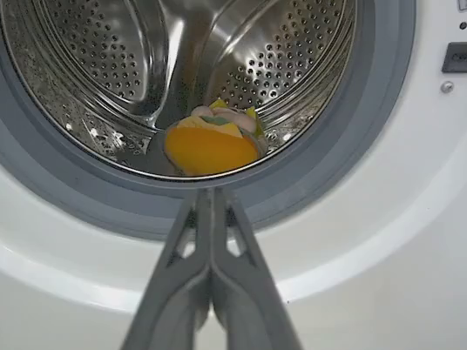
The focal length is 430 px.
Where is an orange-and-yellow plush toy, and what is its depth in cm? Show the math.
Location: (213, 142)
Edges: (167, 156), (260, 122)
Size in the image = sqrt((260 - 167)**2 + (156 - 122)**2) = 99 px
Real size ~ 14.4 cm
Depth = focal length * real size / size in the image = 430 * 14.4 / 99 = 62.5 cm
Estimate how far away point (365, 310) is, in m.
0.415
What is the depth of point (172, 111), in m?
0.673
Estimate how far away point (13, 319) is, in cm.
43.1
